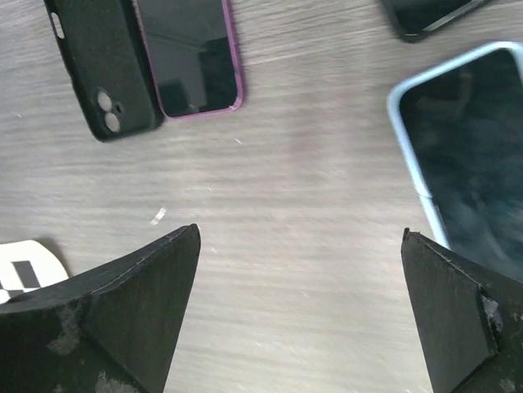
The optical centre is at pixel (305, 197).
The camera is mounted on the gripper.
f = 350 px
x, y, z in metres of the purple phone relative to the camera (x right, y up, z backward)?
[-0.081, 0.117, -0.246]

